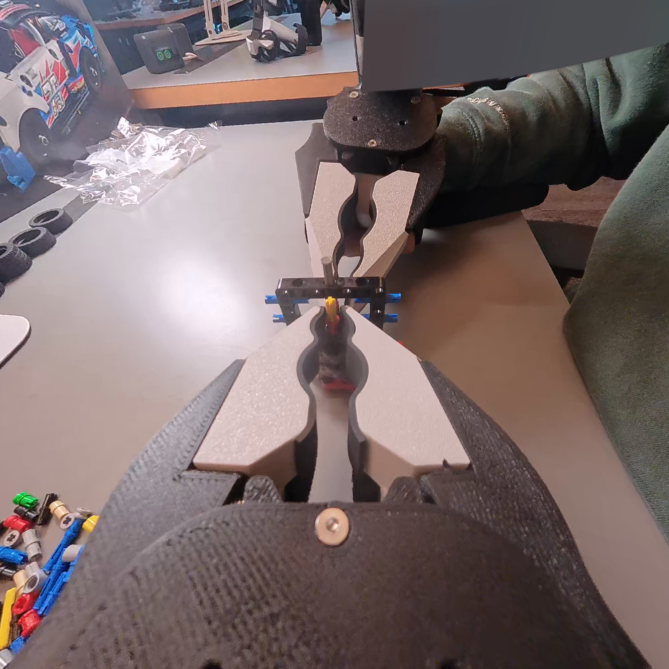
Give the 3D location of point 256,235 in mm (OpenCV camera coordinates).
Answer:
(-90, -115, 327)

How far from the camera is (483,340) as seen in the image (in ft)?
0.709

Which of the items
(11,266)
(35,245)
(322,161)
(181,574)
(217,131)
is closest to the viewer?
(181,574)

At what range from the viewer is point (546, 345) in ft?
0.685

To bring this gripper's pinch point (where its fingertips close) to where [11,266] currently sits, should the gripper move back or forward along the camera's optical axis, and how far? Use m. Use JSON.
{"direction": "forward", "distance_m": 0.156}

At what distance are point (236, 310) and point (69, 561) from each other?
0.186 meters

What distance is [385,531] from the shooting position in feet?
0.163

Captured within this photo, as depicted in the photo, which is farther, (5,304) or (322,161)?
(5,304)

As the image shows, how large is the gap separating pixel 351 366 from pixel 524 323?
186 mm

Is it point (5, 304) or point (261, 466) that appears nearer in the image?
point (261, 466)

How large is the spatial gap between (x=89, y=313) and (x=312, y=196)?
0.250 metres

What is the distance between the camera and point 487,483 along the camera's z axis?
0.200 feet

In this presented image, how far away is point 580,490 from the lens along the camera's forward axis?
154mm

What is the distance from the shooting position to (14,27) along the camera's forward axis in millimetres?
368

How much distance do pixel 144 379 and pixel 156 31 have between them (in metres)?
0.801

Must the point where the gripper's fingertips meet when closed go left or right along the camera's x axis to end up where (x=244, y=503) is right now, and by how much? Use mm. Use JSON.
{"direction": "left", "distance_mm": 19}

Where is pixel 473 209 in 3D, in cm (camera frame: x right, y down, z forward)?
(14.7, -13.3, 29.9)

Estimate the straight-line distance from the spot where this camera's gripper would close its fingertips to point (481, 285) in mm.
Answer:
167

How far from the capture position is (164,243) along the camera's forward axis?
0.333 metres

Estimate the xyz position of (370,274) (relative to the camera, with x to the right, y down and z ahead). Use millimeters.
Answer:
(21, -35, 162)

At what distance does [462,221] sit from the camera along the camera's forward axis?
305mm

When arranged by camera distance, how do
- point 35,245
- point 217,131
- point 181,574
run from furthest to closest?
point 217,131 → point 35,245 → point 181,574

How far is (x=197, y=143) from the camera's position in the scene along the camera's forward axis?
1.582ft

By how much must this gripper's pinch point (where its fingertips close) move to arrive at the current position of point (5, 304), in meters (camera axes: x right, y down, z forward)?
(-0.338, -0.017, 0.136)

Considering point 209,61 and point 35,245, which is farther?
point 209,61

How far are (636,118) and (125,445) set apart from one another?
1.511 feet

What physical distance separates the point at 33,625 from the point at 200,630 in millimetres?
185
